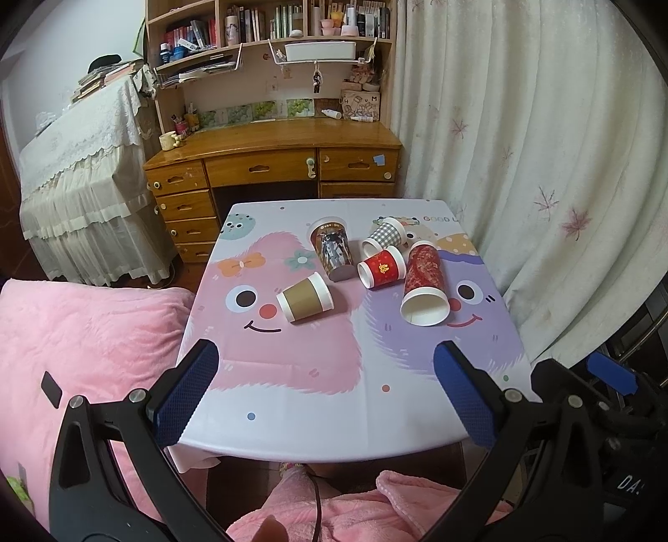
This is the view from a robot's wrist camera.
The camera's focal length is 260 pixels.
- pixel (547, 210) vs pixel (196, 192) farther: pixel (196, 192)
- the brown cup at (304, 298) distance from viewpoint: 46.4 centimetres
